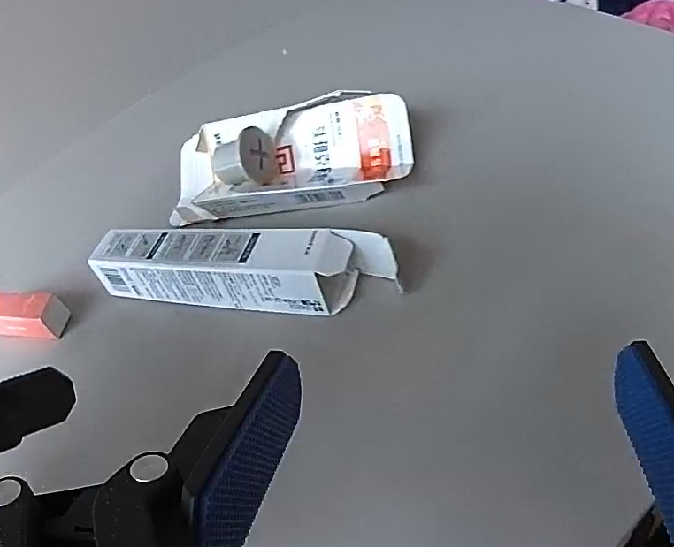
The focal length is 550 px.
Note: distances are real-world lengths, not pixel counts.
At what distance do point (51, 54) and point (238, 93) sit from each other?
7.07 inches

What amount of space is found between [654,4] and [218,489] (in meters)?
0.529

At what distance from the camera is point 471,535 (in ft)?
0.524

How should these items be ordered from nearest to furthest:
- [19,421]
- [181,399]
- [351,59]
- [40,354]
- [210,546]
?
[210,546] → [19,421] → [181,399] → [40,354] → [351,59]

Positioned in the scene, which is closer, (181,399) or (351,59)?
(181,399)

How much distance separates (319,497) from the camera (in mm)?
185

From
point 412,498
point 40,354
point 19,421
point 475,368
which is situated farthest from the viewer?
point 40,354

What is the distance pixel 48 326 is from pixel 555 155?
29.5 centimetres

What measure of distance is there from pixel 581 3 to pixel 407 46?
0.234 meters

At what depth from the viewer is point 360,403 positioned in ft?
0.677

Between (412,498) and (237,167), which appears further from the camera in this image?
(237,167)

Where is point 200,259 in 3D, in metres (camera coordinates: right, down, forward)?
(-0.064, -0.006, 0.247)

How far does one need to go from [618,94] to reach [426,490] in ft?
0.840

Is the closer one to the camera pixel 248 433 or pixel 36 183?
pixel 248 433

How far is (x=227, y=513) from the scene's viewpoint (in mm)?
82

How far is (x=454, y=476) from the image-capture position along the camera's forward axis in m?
0.175

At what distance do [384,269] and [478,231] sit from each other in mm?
49

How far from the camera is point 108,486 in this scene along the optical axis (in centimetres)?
7.7

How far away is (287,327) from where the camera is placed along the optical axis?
243 mm

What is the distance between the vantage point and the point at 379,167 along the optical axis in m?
0.288

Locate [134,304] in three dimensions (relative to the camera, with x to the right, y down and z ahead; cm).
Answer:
(-11.2, 1.8, 28.3)

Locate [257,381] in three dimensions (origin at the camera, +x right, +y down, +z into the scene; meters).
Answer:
(-0.016, 0.022, 0.108)

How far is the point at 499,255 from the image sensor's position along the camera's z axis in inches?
9.17
